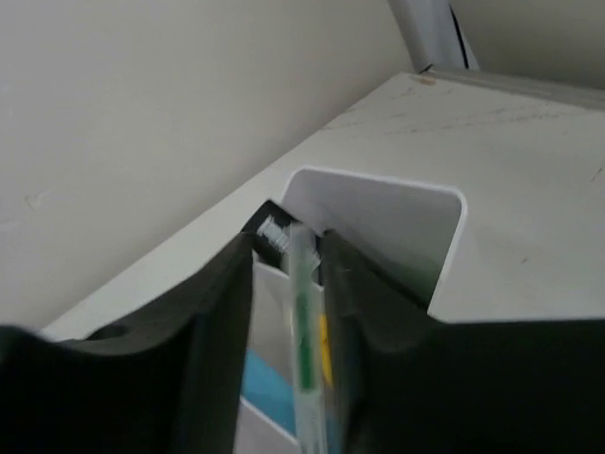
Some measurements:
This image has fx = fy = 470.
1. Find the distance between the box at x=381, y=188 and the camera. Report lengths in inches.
8.0 inches
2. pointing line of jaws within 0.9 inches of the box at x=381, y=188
Nope
